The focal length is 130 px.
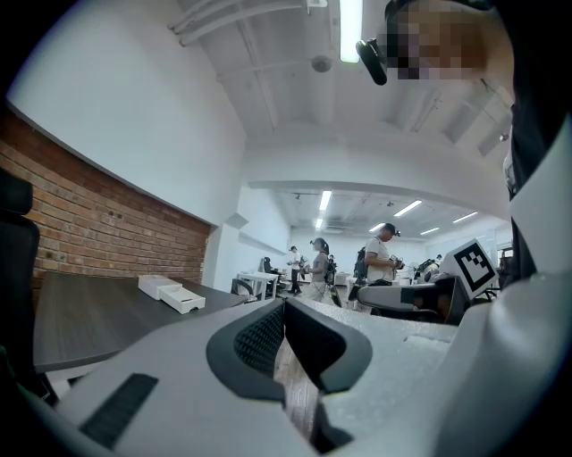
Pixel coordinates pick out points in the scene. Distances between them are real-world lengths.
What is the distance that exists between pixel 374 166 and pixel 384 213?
3.569m

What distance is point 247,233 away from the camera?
2.435m

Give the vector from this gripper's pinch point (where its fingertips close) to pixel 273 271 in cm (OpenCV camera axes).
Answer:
(-38.9, 132.5, 409.8)

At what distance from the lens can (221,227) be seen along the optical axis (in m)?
1.665

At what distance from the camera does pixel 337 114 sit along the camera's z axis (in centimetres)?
174.8

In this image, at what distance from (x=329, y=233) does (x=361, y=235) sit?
135.2cm

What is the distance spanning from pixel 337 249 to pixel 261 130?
476.6 centimetres

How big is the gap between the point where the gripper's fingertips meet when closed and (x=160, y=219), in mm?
1436

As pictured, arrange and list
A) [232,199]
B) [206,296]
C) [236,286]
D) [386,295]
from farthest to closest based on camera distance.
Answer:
[236,286] > [232,199] > [206,296] > [386,295]

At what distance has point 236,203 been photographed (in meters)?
1.705

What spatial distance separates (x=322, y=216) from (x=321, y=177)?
3517 mm

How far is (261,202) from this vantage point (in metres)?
3.080

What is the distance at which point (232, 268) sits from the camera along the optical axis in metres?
1.919

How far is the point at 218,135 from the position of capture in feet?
4.579

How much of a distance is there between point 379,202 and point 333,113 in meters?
3.082

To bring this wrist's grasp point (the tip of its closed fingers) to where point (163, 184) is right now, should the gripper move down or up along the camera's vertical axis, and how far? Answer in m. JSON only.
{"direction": "up", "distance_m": 0.422}

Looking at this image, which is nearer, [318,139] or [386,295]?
[386,295]

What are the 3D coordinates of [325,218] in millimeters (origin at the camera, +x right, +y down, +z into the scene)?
(1678, -449, 5376)

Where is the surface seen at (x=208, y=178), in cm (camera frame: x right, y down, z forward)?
(-87.6, -58.0, 137.8)

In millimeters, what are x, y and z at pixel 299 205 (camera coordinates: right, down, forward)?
(530, -832, 4697)

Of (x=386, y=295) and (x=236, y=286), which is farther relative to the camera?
(x=236, y=286)

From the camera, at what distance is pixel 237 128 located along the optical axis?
69.43 inches

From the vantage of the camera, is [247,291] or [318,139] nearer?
[318,139]

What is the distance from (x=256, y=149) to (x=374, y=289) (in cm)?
242.1

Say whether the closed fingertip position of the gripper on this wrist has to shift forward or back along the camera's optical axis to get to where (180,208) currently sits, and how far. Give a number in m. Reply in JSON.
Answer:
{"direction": "forward", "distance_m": 0.956}

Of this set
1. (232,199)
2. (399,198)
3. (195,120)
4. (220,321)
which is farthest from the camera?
(399,198)

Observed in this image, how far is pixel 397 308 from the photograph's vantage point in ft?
0.392
